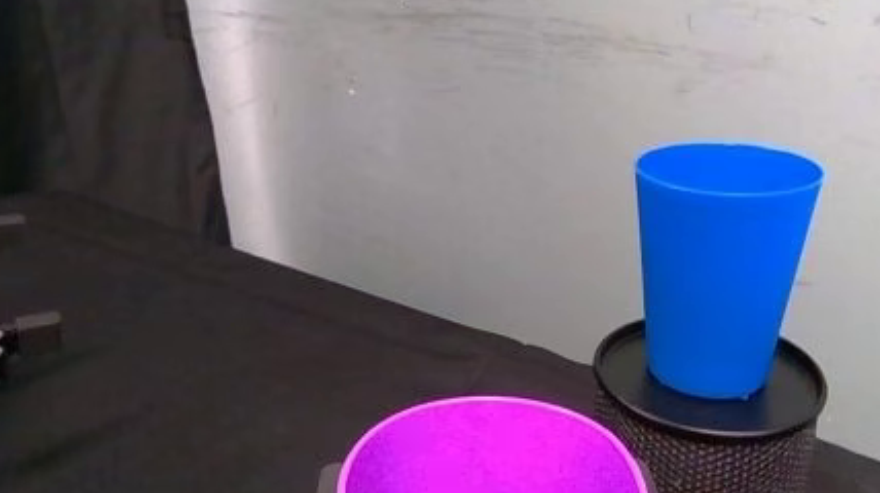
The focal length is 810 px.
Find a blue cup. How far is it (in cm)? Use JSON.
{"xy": [722, 208], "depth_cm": 25.9}
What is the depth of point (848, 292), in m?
0.673
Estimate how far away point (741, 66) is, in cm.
66.8
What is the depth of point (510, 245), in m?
0.872
